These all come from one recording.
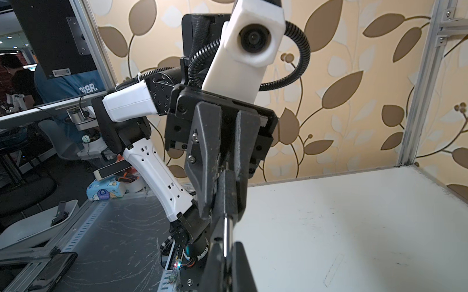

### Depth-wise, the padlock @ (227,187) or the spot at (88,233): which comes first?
the padlock @ (227,187)

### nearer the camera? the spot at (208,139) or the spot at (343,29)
the spot at (208,139)

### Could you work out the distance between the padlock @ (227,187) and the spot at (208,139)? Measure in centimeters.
3.9 cm

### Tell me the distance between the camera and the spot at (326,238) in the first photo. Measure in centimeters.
52.6 cm

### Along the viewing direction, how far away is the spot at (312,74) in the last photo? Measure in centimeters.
64.9 cm

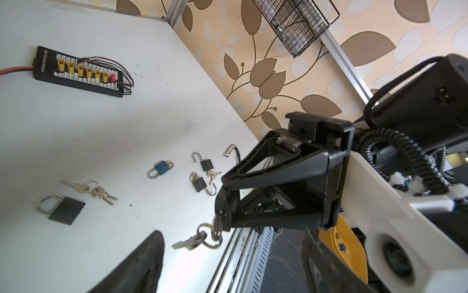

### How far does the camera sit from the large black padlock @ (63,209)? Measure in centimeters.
24.5 cm

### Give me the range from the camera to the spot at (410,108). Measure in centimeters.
13.6 cm

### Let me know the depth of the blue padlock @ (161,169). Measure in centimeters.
37.3 cm

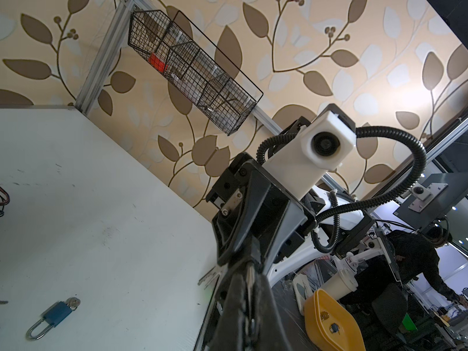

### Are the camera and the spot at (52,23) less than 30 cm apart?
no

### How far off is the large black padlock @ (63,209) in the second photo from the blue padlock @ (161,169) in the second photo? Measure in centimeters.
16.1 cm

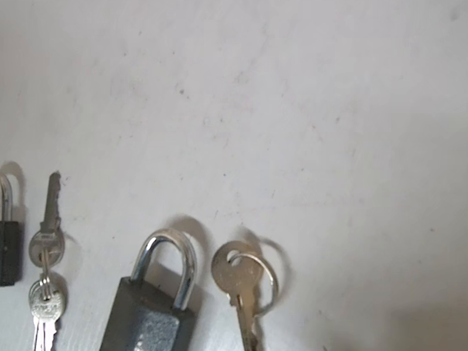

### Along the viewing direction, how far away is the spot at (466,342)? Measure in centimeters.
9.6 cm

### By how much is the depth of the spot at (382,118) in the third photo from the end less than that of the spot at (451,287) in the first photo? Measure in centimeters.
24.4 cm

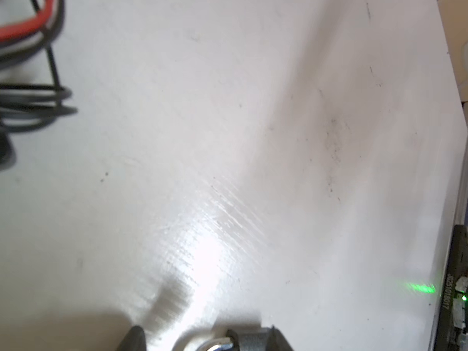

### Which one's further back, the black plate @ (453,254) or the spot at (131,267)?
the black plate @ (453,254)

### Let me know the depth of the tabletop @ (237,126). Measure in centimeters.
12.7 cm

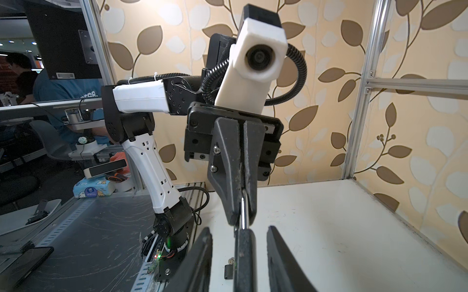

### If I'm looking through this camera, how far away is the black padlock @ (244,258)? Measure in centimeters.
8.2 cm

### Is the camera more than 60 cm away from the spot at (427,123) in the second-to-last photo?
no

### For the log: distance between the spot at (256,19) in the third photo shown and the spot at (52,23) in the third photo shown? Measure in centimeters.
55.0 cm

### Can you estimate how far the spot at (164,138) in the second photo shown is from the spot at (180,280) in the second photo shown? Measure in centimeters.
29.3 cm

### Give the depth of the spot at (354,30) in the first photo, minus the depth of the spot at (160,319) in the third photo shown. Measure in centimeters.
17.2 cm

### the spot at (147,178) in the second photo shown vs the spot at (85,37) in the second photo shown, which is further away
the spot at (85,37) in the second photo shown

